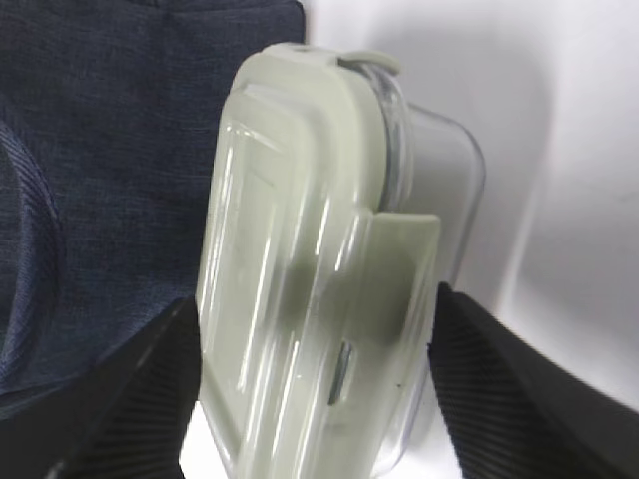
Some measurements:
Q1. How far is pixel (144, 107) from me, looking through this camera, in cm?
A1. 22.8

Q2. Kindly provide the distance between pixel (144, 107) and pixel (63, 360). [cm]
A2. 12.5

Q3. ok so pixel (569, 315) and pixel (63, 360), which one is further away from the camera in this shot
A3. pixel (63, 360)

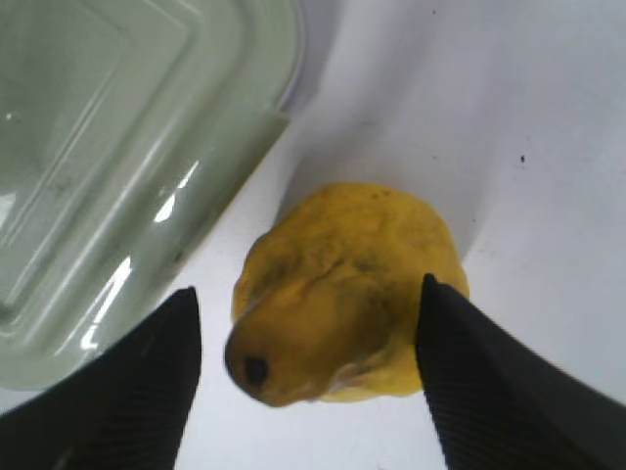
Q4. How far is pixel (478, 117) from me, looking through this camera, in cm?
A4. 17.3

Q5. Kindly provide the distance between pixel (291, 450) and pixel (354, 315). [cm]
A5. 11.8

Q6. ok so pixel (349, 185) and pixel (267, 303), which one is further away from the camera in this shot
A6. pixel (349, 185)

